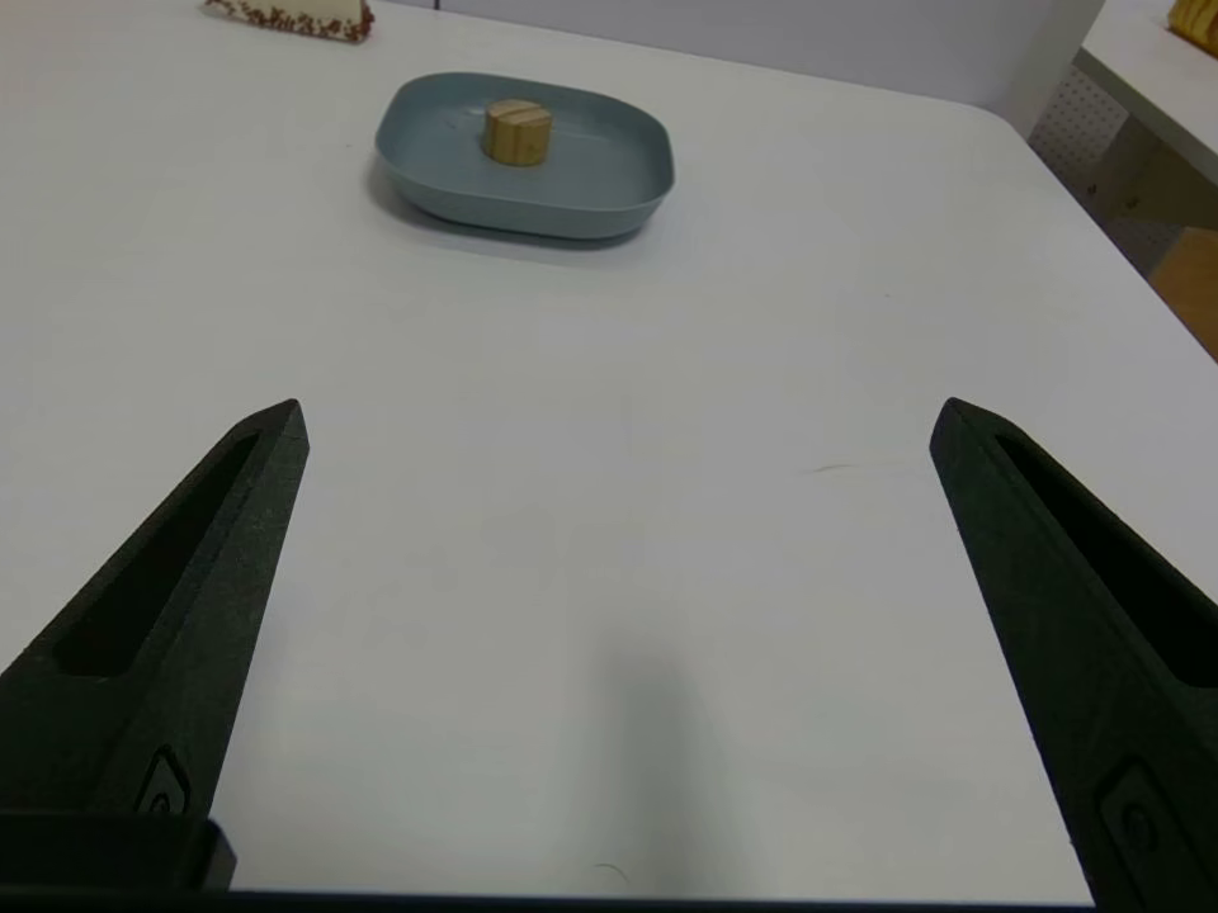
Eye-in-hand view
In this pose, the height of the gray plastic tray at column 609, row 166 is 2.3 centimeters.
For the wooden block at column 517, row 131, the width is 3.1 centimeters.
